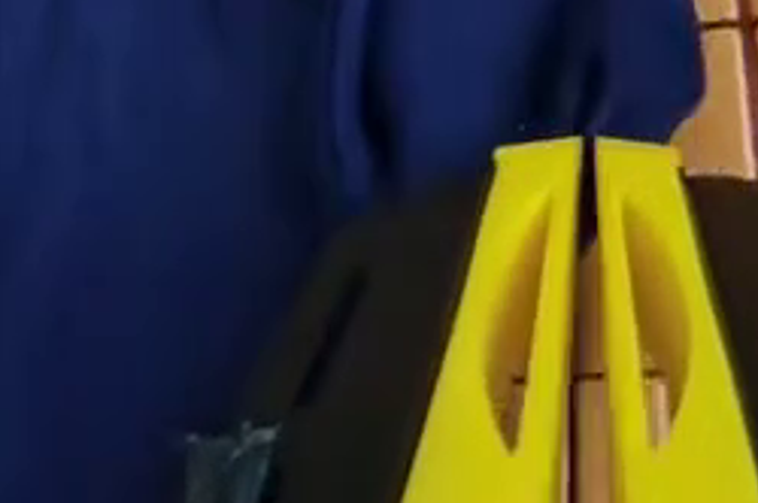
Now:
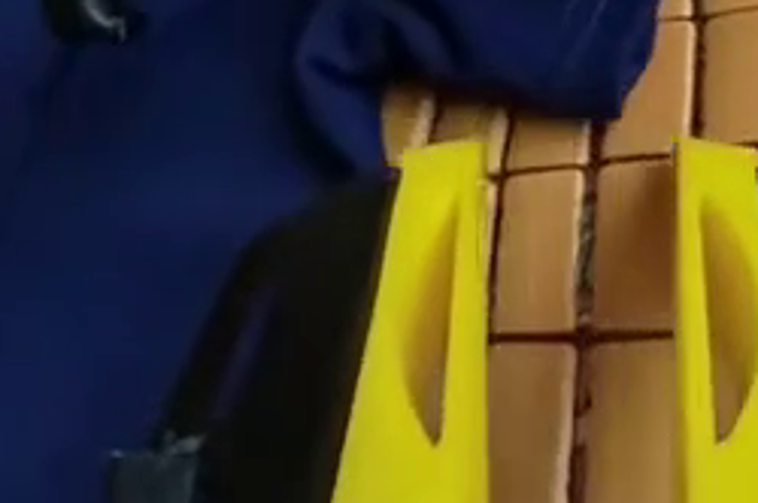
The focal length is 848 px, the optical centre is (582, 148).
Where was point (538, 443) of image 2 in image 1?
out of view
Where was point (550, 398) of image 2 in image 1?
out of view
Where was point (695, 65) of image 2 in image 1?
out of view
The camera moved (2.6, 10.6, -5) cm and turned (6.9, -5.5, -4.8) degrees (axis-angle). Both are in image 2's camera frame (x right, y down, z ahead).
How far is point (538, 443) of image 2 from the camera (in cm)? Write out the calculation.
Match in image 1: out of view, so can't triangulate
Depth by eye ≈ 18.4 cm
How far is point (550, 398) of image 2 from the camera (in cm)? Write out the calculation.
Match in image 1: out of view, so can't triangulate
Depth by eye ≈ 18.8 cm
